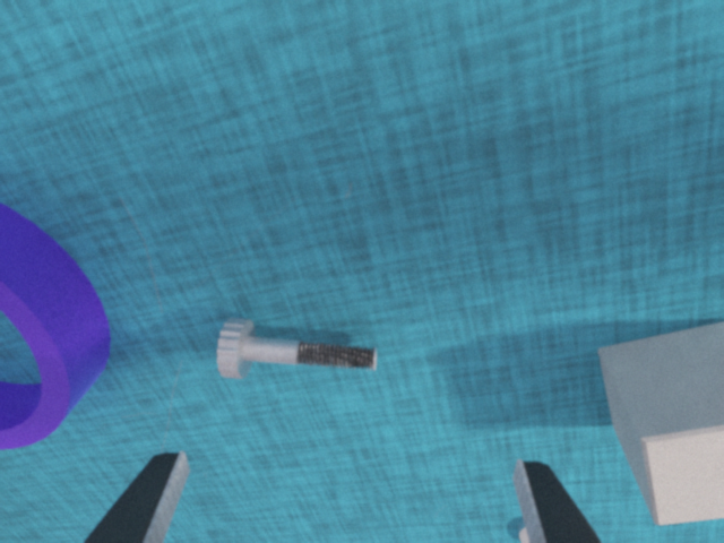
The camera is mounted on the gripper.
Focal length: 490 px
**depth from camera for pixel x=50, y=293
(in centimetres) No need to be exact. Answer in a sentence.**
Measured from the camera, pixel x=50, y=293 is 15 centimeters away.

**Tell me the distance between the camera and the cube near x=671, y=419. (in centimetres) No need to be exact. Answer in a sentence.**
The depth of the cube near x=671, y=419 is 12 centimeters.

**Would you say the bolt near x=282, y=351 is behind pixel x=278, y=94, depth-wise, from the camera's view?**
yes

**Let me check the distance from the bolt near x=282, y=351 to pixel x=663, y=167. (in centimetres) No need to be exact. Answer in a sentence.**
distance from the bolt near x=282, y=351 to pixel x=663, y=167 is roughly 12 centimeters

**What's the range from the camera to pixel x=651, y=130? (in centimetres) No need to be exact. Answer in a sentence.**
Looking through the camera, pixel x=651, y=130 is about 12 centimeters away.

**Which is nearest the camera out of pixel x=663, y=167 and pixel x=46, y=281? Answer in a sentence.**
Looking at pixel x=663, y=167 and pixel x=46, y=281, the camera sits closer to pixel x=663, y=167.

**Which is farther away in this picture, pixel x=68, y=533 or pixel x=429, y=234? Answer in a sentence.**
Between pixel x=68, y=533 and pixel x=429, y=234, the greater distance from the camera belongs to pixel x=68, y=533.

